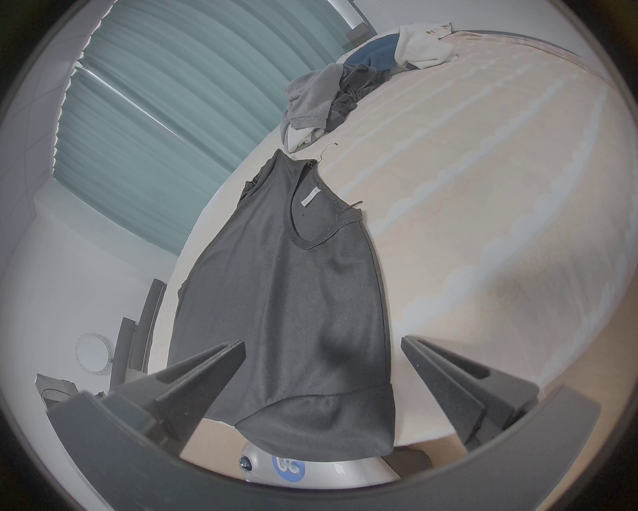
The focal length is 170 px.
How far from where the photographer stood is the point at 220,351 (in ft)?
0.248

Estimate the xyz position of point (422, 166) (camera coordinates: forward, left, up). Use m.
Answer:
(0.138, -0.099, 0.085)

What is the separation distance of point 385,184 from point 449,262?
101 millimetres

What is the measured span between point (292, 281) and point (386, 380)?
122 mm

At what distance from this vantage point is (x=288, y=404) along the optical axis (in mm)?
108

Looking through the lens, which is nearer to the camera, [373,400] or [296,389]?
[373,400]

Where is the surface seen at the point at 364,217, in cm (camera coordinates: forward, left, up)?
(15.6, -4.3, 3.6)

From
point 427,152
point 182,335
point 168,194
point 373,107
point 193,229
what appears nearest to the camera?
point 427,152

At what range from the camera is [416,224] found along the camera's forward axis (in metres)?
0.119

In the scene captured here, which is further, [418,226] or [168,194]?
[168,194]

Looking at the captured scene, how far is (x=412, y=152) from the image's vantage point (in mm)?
153

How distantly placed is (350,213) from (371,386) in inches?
5.47

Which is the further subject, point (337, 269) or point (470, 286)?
point (337, 269)

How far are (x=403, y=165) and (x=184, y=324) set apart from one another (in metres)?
0.543

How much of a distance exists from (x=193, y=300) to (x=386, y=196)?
0.465 metres

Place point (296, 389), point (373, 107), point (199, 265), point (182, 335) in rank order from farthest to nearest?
1. point (199, 265)
2. point (182, 335)
3. point (373, 107)
4. point (296, 389)

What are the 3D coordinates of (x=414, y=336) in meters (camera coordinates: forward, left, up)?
(0.088, -0.057, -0.048)

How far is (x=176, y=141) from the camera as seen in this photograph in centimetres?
113.0

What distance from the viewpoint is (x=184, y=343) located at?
12.10 inches

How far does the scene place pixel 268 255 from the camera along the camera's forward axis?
228mm

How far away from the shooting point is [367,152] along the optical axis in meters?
0.202

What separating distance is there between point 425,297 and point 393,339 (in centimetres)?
3.2

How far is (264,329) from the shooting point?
0.528 ft
